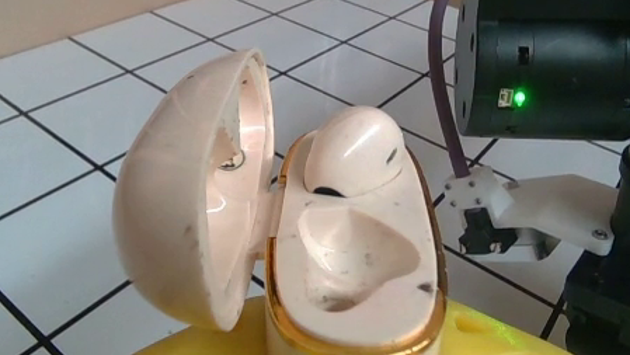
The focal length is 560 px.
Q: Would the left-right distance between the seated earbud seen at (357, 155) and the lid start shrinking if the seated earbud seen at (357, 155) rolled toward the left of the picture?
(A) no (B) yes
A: B
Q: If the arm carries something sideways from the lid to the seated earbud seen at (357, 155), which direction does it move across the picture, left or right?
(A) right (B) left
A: A
